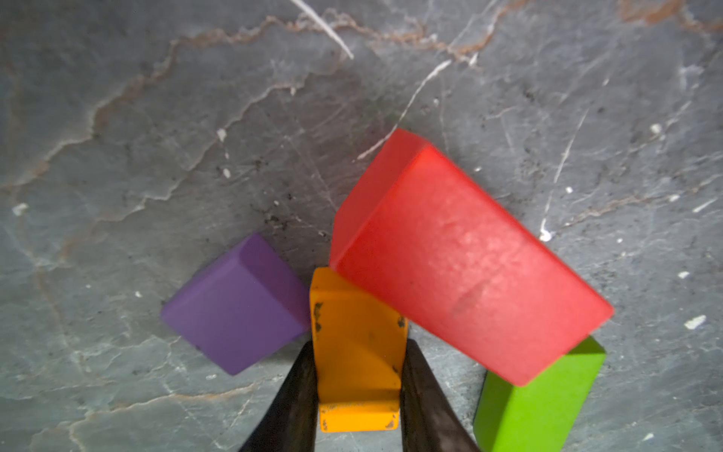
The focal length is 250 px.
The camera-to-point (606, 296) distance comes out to 10 cm.
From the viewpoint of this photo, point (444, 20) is 6 cm away.
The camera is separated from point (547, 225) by 8 cm.
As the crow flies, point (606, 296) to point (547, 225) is 4 cm.
